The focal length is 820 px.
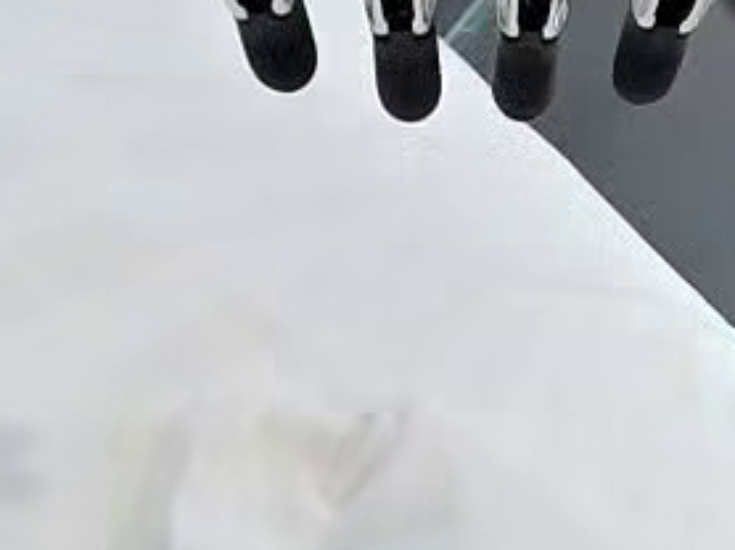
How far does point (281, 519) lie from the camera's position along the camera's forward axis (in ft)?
0.760

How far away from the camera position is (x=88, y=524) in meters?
0.197

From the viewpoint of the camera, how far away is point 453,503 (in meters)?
0.276

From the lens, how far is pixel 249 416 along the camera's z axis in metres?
0.251

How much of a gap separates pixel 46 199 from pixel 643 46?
0.617 ft

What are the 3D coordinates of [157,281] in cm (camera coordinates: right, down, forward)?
(-6.6, 0.2, 27.2)

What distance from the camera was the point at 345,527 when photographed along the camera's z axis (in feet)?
0.802

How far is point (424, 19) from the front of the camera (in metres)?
0.172

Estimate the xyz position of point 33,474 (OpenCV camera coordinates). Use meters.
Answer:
(-0.074, 0.045, 0.199)

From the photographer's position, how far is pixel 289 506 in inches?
9.32

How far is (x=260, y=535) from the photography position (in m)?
0.223

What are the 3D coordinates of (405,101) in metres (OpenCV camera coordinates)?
(0.009, -0.039, 0.184)

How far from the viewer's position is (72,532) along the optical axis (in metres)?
0.194
